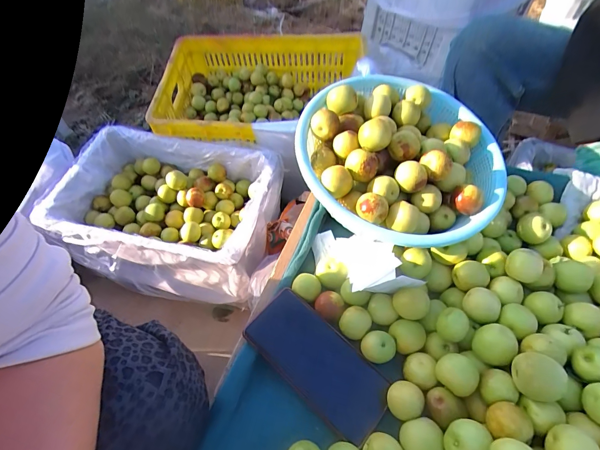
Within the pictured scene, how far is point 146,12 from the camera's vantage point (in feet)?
4.381

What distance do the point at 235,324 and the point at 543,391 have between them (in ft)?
1.974

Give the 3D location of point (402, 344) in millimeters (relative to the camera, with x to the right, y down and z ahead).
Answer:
(112, 131, 360)

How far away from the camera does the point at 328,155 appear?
421mm

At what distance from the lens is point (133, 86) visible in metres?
1.162

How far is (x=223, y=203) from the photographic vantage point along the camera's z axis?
739mm

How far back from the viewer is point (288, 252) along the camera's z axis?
0.437 metres

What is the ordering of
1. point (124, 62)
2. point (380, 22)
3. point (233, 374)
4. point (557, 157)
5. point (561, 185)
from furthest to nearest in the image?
point (124, 62)
point (380, 22)
point (557, 157)
point (561, 185)
point (233, 374)

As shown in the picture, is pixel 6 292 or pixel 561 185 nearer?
pixel 6 292

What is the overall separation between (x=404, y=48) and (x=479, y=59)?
0.359m

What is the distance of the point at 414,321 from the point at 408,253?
0.077 m

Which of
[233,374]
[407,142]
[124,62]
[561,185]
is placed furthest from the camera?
[124,62]

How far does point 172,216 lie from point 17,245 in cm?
48.5

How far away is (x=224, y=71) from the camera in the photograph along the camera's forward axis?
3.163ft

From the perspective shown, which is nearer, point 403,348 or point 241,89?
point 403,348

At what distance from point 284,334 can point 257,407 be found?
0.247 ft

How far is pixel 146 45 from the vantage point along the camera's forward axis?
1248 millimetres

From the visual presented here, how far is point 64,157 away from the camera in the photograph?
73.8 cm

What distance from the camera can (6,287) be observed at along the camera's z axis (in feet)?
0.805

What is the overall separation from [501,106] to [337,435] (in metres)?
0.644

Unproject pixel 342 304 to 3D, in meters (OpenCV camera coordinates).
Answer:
(0.049, 0.093, 0.383)

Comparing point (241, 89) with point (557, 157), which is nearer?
point (557, 157)

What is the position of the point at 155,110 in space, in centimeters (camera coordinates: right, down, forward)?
(-32.8, -26.0, 74.6)
